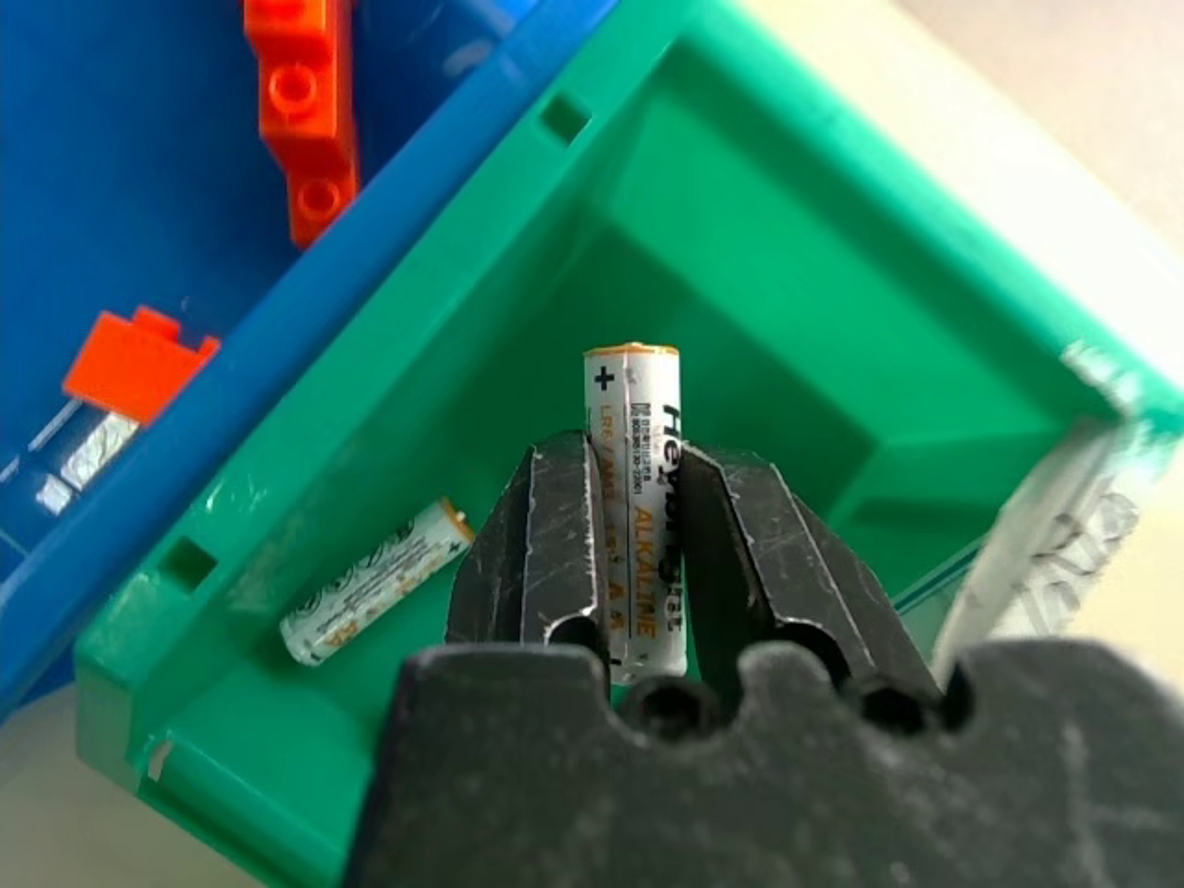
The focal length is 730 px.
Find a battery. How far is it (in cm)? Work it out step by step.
Pixel: (437, 535)
Opposite edges: (289, 651), (461, 515)
Apparent size = sqrt((461 - 289)^2 + (651 - 515)^2) = 219 px
Real size ≈ 5.1 cm
Depth = focal length * real size / apparent size = 730 * 5.1 / 219 = 17.0 cm
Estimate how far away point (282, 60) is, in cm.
14.8
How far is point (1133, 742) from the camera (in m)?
0.055
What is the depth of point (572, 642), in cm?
6.5
